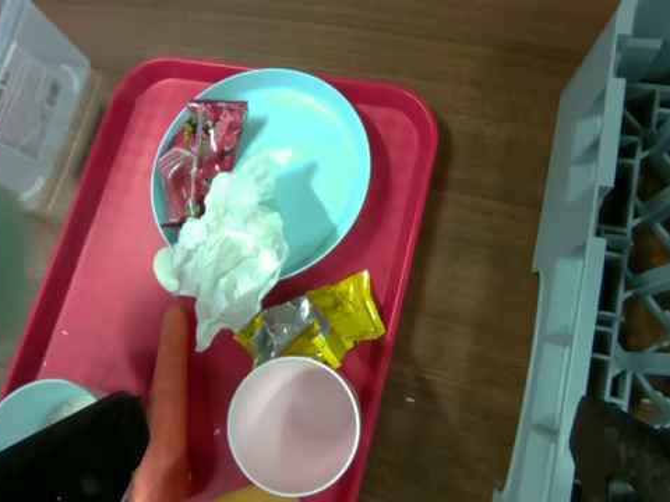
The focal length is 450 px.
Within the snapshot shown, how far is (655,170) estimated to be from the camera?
318 mm

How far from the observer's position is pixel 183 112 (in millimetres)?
391

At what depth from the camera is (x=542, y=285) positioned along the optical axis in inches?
11.62

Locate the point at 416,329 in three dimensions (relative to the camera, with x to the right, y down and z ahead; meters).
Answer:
(0.062, 0.059, 0.337)

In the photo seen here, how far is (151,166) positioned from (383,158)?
20.9cm

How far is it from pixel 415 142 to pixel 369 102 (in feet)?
0.177

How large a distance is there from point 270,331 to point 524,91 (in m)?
0.277

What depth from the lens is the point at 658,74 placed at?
31.5 centimetres

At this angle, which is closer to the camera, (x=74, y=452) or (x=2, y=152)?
(x=74, y=452)

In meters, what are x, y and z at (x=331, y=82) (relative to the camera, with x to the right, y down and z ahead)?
(-0.002, -0.142, 0.381)

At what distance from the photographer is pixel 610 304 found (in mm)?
299

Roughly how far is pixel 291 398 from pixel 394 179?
190 mm

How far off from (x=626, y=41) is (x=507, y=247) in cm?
15.1

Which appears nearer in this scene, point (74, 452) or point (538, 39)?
point (74, 452)

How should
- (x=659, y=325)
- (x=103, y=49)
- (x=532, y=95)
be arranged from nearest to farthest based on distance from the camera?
1. (x=659, y=325)
2. (x=532, y=95)
3. (x=103, y=49)

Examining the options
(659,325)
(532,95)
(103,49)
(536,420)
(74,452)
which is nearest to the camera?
(74,452)

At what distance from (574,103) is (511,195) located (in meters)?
0.077

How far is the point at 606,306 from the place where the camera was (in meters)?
0.302

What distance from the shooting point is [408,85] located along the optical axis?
38.3 cm

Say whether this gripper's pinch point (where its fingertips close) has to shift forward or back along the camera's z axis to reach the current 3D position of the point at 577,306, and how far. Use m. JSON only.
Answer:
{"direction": "forward", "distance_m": 0.135}

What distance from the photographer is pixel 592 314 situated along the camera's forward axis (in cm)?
22.2

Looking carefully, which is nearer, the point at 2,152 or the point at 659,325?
the point at 659,325

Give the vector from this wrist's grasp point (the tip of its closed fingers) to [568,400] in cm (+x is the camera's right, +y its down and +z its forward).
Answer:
(11.1, 3.9, 12.1)

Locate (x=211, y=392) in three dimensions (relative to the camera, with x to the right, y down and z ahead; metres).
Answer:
(-0.095, 0.110, 0.355)

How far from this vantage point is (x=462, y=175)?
0.356 metres

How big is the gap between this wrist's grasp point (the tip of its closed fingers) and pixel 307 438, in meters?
0.178

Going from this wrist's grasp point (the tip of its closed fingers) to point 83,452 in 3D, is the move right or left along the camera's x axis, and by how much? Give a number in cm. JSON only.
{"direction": "left", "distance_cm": 4.6}
